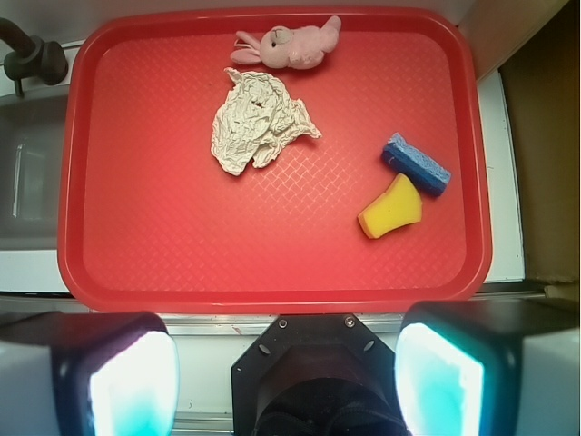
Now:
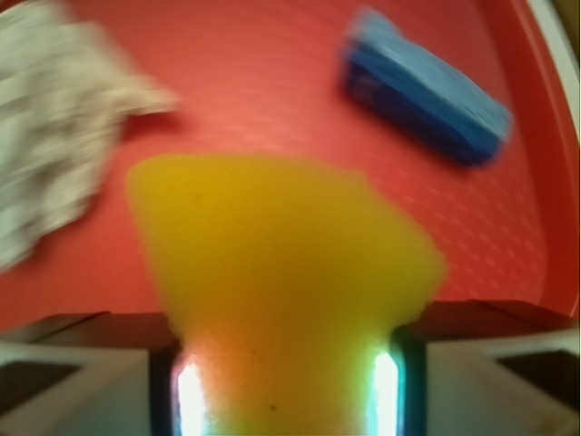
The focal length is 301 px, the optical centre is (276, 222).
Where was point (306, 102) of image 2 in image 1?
[369, 151]
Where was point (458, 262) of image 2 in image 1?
[418, 239]
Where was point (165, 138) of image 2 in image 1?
[309, 148]
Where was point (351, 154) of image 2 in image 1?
[381, 177]
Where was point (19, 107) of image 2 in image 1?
[265, 119]
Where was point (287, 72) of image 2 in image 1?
[365, 138]
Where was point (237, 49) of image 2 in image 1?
[348, 124]
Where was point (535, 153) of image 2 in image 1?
[469, 202]
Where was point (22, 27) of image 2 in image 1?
[269, 88]
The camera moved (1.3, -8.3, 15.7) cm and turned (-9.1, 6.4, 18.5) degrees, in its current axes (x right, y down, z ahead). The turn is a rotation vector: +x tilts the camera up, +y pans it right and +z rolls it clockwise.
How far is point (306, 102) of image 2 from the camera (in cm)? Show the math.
Match in image 1: (369, 151)
Lens distortion: small
Corrected for the turn = (369, 151) rotated by (9.1, -6.4, -18.5) degrees = (302, 79)
Disparity in y = 79 - 102 = -23 px
Pixels from centre = 79 - 222 = -143 px
Depth = (focal length * move down - pixels from centre * move ahead) / disparity = (301 * (-8.3) - (-143) * 15.7) / (-23) = (-2498.3 - (-2245.1)) / (-23) = -253.2 / (-23) = 11.0 cm
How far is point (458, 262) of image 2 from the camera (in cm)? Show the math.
Match in image 1: (418, 239)
Lens distortion: too large to triangulate
Depth by eye ≈ 12.6 cm
